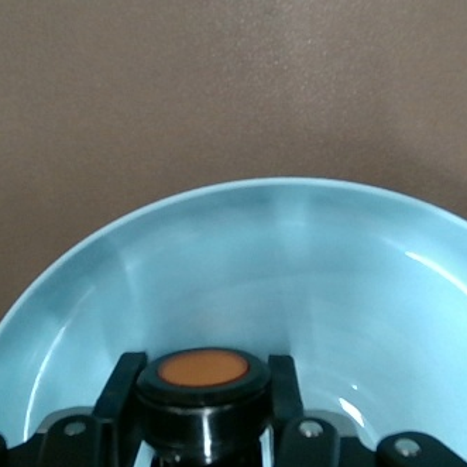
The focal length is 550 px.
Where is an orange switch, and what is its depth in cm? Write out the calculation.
Position in the image: (203, 368)
Endpoints: (158, 368), (249, 368)
Span in the image = 249 - 158 = 91 px
Real span ≈ 2.4 cm
Depth = focal length * real span / span in the image = 550 * 2.4 / 91 = 14.5 cm
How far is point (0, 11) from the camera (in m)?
0.15
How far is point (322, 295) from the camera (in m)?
0.15
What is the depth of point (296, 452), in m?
0.11
